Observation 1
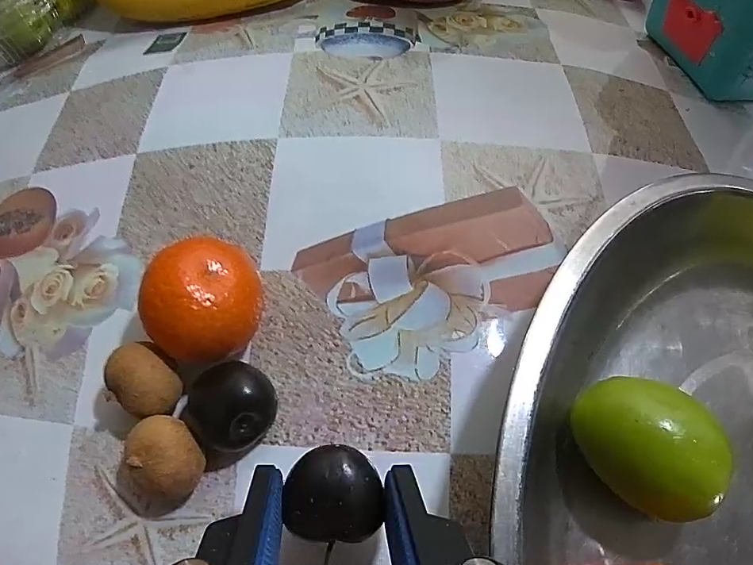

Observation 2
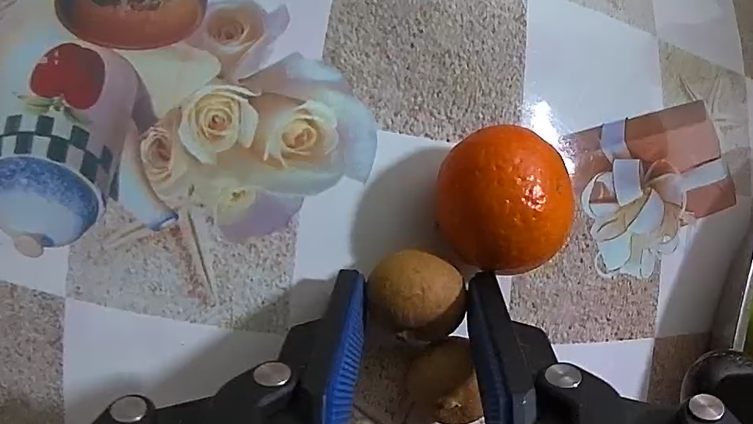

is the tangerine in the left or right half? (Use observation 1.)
left

